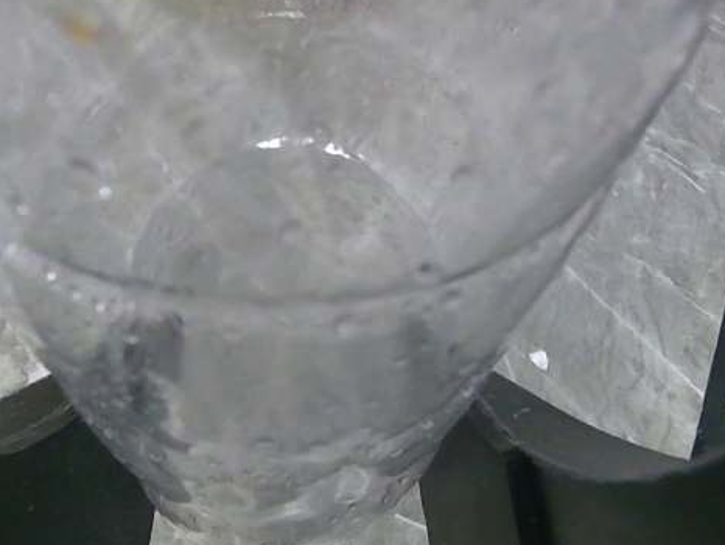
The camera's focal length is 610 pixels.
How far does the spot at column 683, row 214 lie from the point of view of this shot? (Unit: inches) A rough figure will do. 13 in.
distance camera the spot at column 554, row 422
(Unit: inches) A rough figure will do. 3 in.
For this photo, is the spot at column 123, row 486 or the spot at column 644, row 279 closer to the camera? The spot at column 123, row 486.
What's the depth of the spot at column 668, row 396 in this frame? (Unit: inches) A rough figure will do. 11 in.
